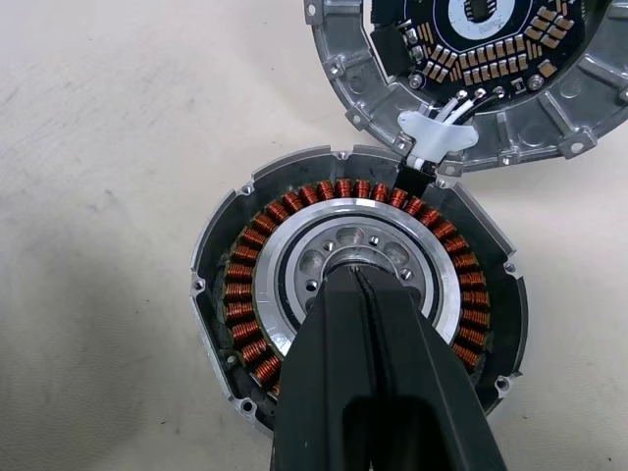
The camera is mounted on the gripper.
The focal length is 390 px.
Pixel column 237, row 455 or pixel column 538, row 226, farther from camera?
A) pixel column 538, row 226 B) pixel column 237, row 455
A

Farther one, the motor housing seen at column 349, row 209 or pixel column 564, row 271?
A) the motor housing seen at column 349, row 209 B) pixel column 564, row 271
B

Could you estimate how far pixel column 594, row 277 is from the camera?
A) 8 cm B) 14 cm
B

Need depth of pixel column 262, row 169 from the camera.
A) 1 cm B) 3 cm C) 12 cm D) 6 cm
C

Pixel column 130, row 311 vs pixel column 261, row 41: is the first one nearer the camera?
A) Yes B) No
A

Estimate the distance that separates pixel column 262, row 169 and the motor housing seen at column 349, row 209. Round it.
3 cm

